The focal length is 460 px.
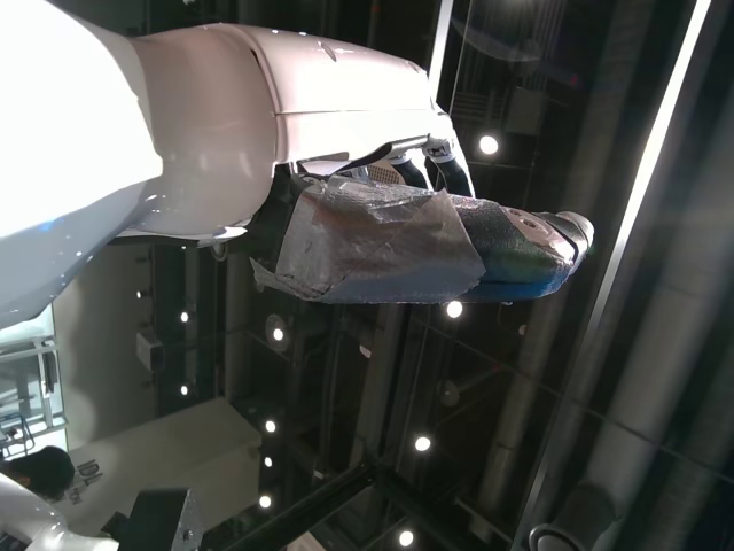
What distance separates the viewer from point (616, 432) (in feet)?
8.071

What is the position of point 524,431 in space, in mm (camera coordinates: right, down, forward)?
(913, 969, 2821)

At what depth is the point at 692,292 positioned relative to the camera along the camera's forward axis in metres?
2.071

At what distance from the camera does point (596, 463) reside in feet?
8.439

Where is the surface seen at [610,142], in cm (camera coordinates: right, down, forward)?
(114.9, -65.6, 223.0)

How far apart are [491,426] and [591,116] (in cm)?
195.1

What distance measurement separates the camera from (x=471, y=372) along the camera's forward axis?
2.992 m

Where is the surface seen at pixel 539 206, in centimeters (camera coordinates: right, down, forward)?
(89.7, -38.7, 252.1)

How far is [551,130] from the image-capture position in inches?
94.68

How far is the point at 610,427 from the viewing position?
247.6 cm

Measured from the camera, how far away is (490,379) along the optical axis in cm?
291.7

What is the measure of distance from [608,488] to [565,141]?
1.944m

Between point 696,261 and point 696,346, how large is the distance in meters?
0.406

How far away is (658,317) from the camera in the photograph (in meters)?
2.203

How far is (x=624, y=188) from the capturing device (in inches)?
87.35

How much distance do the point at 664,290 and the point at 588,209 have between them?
53.6 centimetres

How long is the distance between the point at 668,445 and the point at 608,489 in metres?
0.472

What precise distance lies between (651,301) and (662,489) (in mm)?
1016
